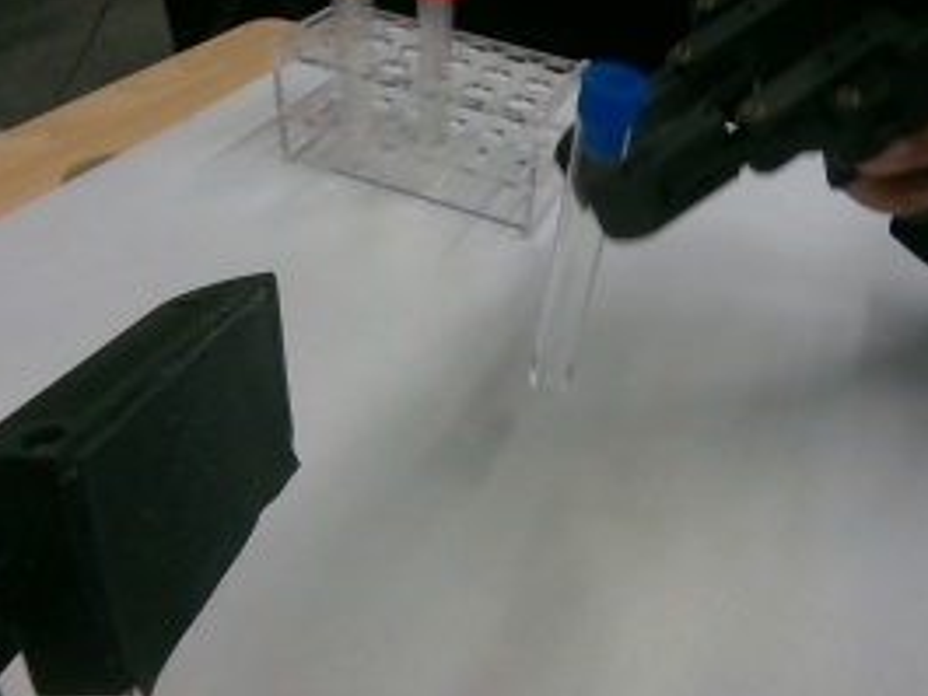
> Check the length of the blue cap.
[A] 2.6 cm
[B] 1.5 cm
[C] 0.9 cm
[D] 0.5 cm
[A] 2.6 cm
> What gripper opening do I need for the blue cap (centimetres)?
1.5 cm
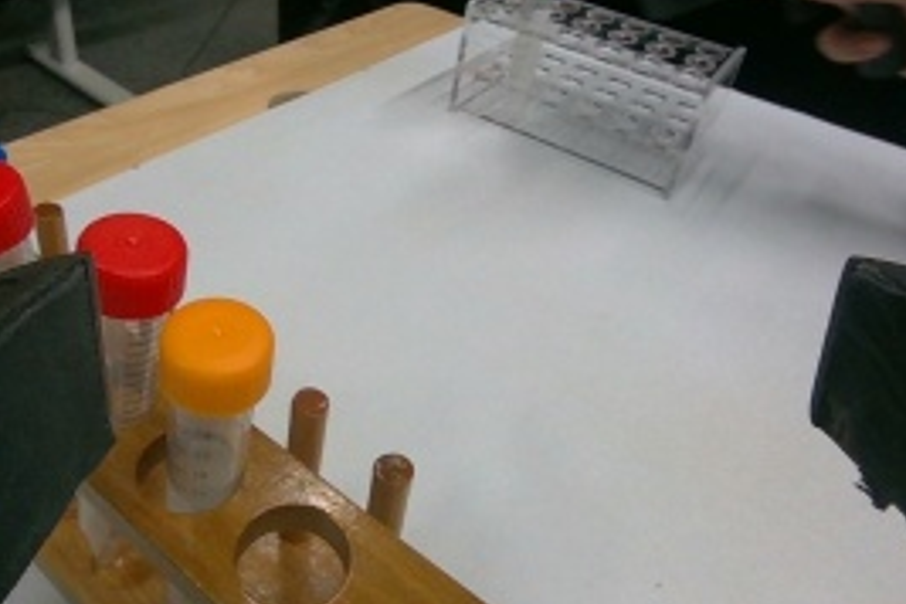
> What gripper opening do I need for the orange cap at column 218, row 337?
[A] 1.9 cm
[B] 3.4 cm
[A] 1.9 cm
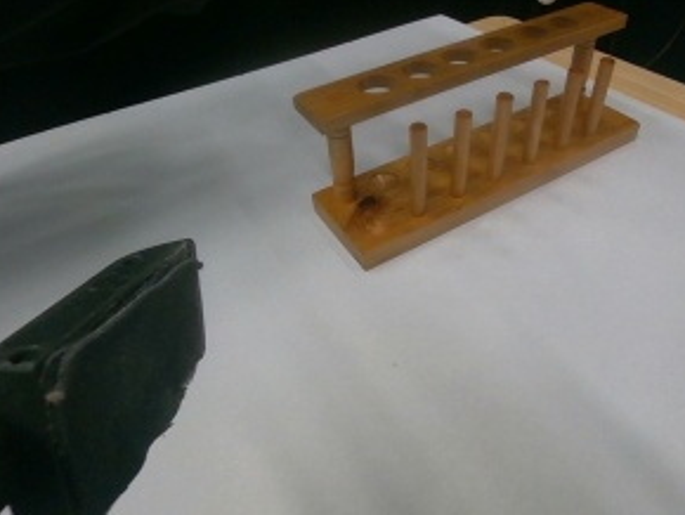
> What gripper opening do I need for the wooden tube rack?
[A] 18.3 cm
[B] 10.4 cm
[B] 10.4 cm
